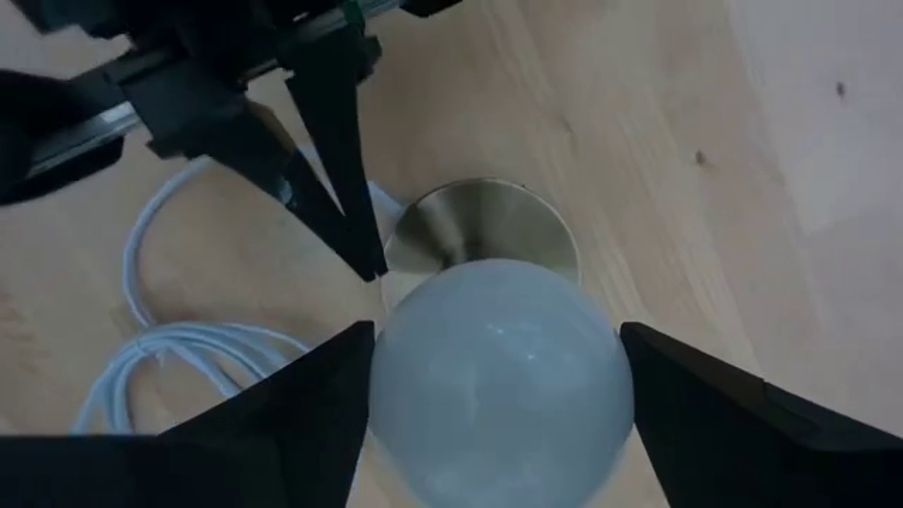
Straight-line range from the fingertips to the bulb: two centimetres.
